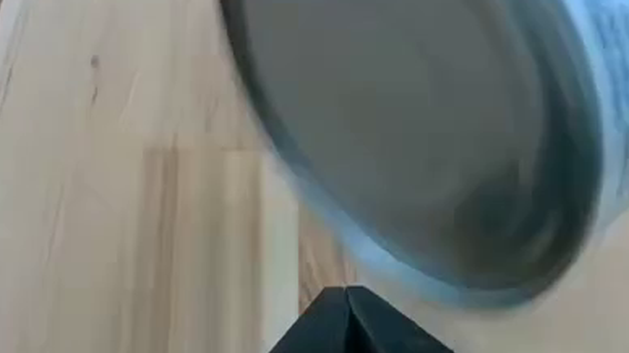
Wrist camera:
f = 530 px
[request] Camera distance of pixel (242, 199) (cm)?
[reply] Its depth is about 13.3 cm.
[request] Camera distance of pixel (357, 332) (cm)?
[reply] Its depth is about 8.3 cm.
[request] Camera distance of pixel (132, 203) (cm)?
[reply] Its depth is about 13.0 cm.
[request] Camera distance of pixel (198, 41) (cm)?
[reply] Its depth is about 15.6 cm.
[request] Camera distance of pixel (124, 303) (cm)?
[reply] Its depth is about 11.8 cm.
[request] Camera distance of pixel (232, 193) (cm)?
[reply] Its depth is about 13.3 cm.
